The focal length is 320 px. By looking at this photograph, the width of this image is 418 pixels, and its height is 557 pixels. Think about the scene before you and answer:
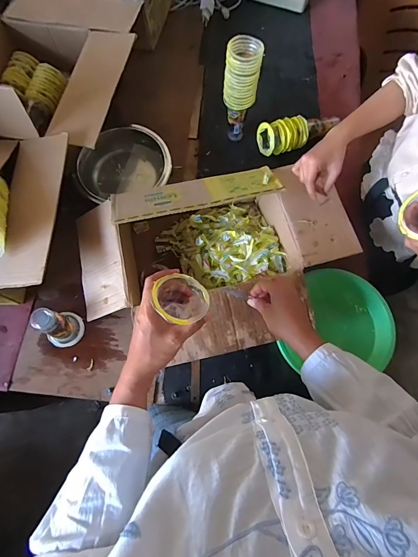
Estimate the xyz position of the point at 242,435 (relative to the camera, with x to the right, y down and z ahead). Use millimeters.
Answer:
(28, 133, 274)

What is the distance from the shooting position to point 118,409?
37.4 cm

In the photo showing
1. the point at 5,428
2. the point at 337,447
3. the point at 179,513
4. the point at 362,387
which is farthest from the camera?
the point at 5,428

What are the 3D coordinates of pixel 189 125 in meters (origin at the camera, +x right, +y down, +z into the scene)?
(-0.055, -0.427, 0.897)

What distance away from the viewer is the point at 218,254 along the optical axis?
695 millimetres

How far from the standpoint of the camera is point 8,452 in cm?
128.3

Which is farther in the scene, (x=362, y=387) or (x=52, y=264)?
(x=52, y=264)

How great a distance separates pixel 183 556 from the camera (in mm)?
196

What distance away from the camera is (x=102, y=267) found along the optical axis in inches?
25.88

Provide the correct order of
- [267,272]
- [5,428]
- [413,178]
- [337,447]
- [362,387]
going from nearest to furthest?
1. [337,447]
2. [362,387]
3. [413,178]
4. [267,272]
5. [5,428]

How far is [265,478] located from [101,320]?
0.561 metres

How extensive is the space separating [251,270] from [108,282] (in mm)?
293

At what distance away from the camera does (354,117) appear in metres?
0.593

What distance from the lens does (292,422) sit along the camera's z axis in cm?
28.1

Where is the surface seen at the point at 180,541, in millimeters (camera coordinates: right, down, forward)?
(-18, 166, 204)

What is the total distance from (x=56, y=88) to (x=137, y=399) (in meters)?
0.823

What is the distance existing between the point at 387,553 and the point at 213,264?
0.558 metres

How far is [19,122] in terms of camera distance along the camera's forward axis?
66.0 cm

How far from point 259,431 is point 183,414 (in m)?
0.381

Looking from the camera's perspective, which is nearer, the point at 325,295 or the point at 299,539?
the point at 299,539

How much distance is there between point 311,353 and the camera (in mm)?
477

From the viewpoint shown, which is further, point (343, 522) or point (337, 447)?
point (337, 447)

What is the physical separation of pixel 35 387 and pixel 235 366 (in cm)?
41.9
